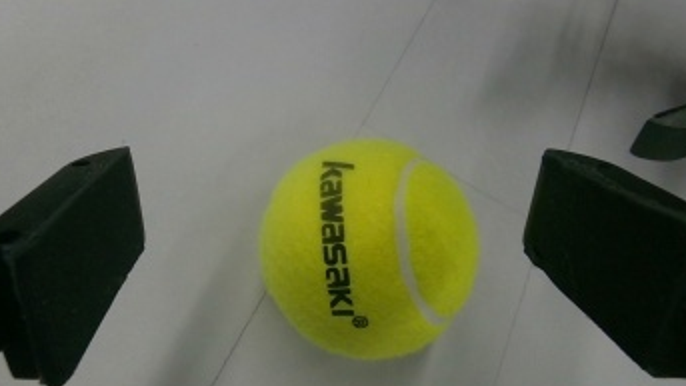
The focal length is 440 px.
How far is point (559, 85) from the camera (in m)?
0.225
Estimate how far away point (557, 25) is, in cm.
24.2
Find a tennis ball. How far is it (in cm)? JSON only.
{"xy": [369, 249], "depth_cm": 10.5}
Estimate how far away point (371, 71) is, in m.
0.205
